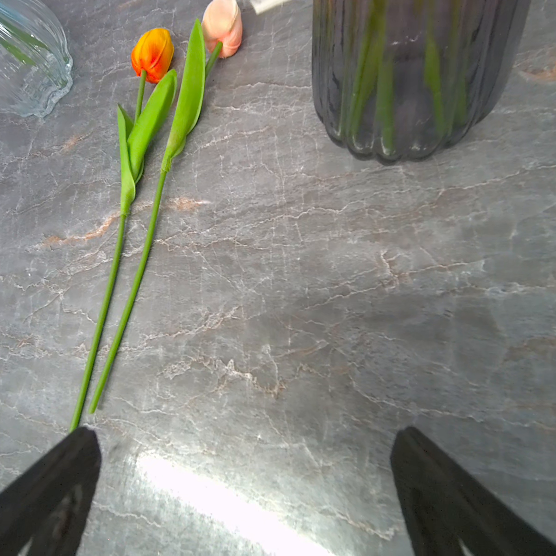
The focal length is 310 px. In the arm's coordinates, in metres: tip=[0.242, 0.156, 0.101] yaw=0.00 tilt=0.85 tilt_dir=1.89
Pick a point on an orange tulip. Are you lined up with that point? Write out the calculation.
Orange tulip: pixel (152, 50)
Spot straight below the gripper: (298, 419)
Offset right in the image: about -0.109 m
Offset up in the image: about 0.275 m
Image right, in the arm's axes = (cos(yaw), sin(yaw)) = (cos(0.00), sin(0.00)) = (1.000, 0.000)
Image up, in the arm's axes = (-sin(yaw), cos(yaw)) = (0.000, 1.000)
Move = offset right * image right + offset up * image up = -0.109 * (1.000, 0.000) + 0.275 * (0.000, 1.000) = (-0.109, 0.275) m
New position = tip + move = (0.242, 0.156) + (-0.109, 0.275) = (0.133, 0.431) m
Distance to move = sqrt((-0.109)^2 + 0.275^2) = 0.296 m
Lined up (within 0.02 m)? 0.296 >= 0.02, so no
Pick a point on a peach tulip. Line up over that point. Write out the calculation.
Peach tulip: pixel (222, 25)
Spot straight below the gripper: (298, 419)
Offset right in the image: about -0.042 m
Offset up in the image: about 0.273 m
Image right, in the arm's axes = (cos(yaw), sin(yaw)) = (cos(0.00), sin(0.00)) = (1.000, 0.000)
Image up, in the arm's axes = (-sin(yaw), cos(yaw)) = (0.000, 1.000)
Move = offset right * image right + offset up * image up = -0.042 * (1.000, 0.000) + 0.273 * (0.000, 1.000) = (-0.042, 0.273) m
New position = tip + move = (0.242, 0.156) + (-0.042, 0.273) = (0.200, 0.429) m
Distance to move = sqrt((-0.042)^2 + 0.273^2) = 0.276 m
Lined up already (within 0.02 m)? 0.276 >= 0.02, so no
